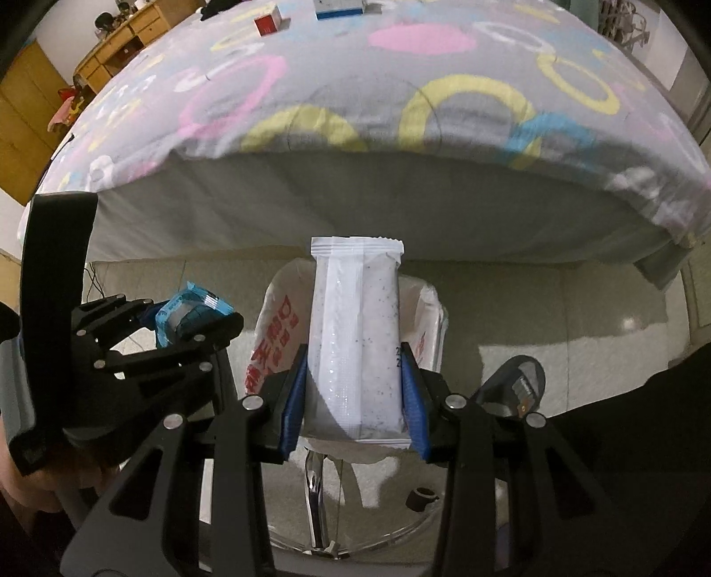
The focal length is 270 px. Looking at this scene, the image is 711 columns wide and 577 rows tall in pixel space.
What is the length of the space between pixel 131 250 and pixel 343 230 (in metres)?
0.418

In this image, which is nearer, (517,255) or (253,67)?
(253,67)

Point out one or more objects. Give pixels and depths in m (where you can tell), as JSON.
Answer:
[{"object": "blue-white box", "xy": [339, 9]}, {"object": "red box", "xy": [267, 23]}, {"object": "long white speckled wrapper", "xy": [355, 337], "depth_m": 0.108}, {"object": "bed", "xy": [355, 102], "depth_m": 0.156}, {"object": "shoe", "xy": [520, 386], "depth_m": 0.399}]

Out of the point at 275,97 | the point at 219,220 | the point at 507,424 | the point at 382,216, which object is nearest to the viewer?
the point at 507,424

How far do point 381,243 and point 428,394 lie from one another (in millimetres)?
88

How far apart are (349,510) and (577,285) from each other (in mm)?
727

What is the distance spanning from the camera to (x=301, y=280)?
0.386 m

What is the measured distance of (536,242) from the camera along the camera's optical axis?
11.54 inches

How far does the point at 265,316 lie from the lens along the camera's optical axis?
0.347m

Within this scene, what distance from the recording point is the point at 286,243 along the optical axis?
1.244 feet

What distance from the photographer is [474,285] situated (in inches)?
21.30

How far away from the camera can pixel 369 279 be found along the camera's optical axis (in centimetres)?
12.5

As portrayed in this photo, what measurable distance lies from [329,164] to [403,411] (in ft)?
0.602

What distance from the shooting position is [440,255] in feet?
1.181

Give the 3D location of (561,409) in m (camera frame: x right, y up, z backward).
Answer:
(0.452, -0.273, -0.429)

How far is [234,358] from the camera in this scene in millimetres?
564

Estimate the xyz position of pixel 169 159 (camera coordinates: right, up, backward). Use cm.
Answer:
(-16.2, 11.0, -17.9)

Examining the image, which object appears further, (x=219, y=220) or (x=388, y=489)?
(x=388, y=489)
